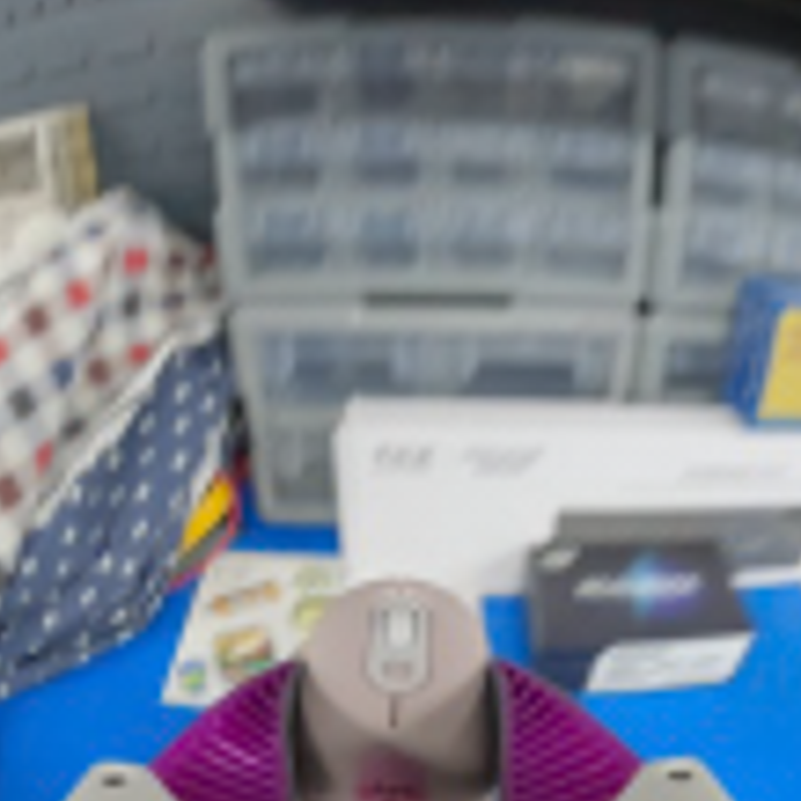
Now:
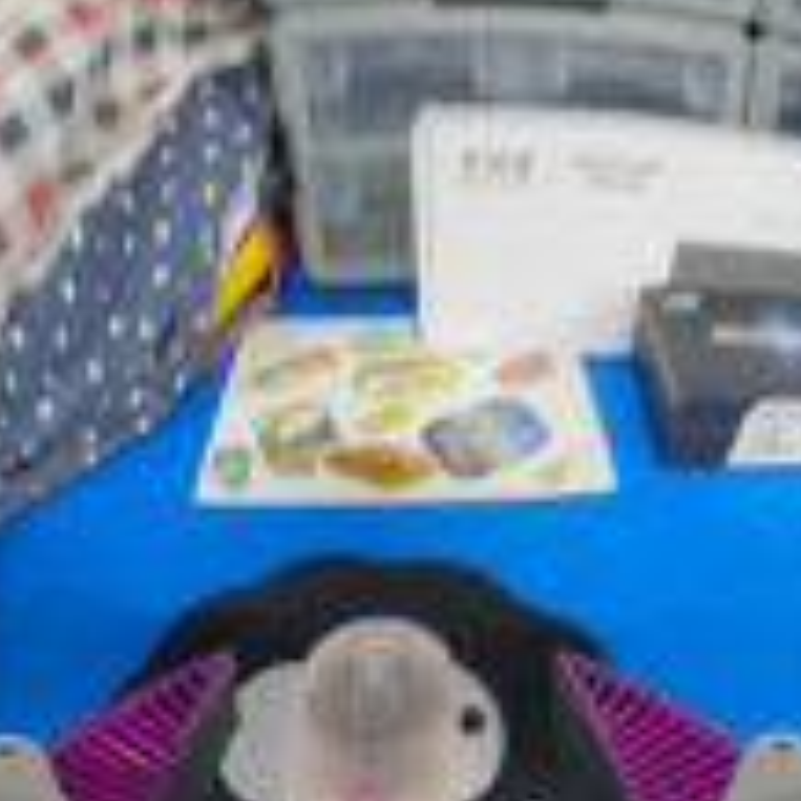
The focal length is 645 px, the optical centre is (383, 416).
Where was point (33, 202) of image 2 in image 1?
[41, 459]
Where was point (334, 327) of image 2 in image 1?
[281, 562]
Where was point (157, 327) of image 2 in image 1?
[137, 566]
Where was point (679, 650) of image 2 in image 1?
out of view
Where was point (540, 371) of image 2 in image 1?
[440, 612]
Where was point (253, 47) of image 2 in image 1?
[217, 328]
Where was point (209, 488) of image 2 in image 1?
[174, 691]
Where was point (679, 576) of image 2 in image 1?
hidden
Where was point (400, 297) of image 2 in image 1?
[338, 537]
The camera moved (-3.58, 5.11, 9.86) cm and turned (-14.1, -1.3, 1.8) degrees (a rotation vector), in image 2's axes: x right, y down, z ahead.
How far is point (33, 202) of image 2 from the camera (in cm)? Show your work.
Same point in image 1: (41, 459)
Lens distortion: too large to triangulate
Depth ≈ 28.1 cm
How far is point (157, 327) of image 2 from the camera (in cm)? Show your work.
Same point in image 1: (137, 566)
Lens distortion: too large to triangulate
Depth ≈ 32.2 cm
